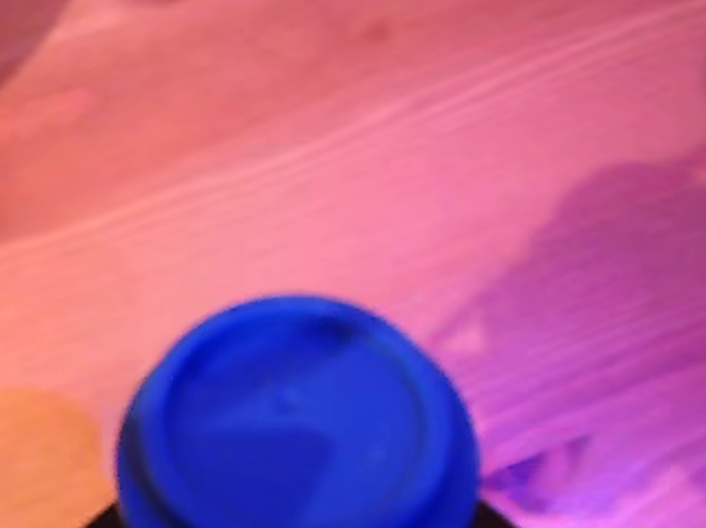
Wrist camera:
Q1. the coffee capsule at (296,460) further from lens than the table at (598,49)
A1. no

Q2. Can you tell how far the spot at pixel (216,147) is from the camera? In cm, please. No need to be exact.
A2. 25

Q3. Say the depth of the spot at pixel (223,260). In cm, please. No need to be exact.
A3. 25

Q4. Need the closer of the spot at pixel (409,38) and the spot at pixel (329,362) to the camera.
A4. spot at pixel (329,362)

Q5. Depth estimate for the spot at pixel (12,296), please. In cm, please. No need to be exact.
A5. 24

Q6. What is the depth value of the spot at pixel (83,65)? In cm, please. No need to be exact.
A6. 25

